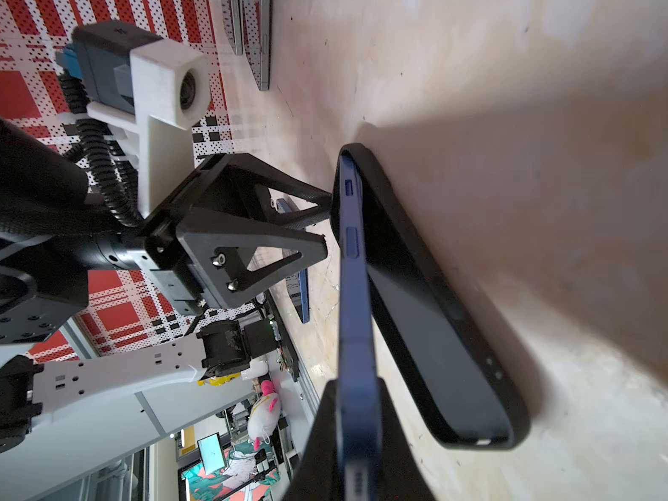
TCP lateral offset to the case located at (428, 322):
right 3.3 centimetres
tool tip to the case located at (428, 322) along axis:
3.4 centimetres
